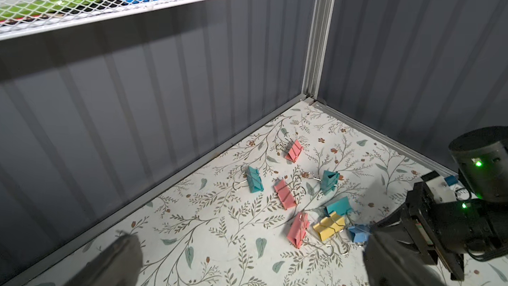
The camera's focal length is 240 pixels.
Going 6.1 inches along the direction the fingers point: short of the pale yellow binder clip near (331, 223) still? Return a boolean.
true
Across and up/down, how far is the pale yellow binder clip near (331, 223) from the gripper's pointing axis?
right by 5.6 inches / down by 10.4 inches
